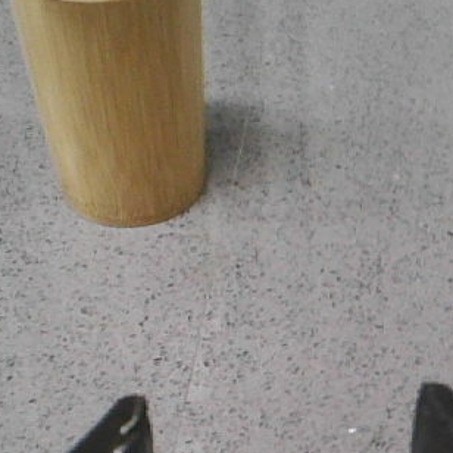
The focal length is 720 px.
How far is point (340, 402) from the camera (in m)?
0.312
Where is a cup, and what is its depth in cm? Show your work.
Position in the image: (116, 93)
Edge pixels: (33, 90), (202, 48)
Span in the image = √((202 - 33)² + (90 - 48)²) = 174 px
Actual span ≈ 7.8 cm
Distance = focal length × actual span / span in the image = 720 × 7.8 / 174 = 32.3 cm
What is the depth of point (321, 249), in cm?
37.4
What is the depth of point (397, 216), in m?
0.394
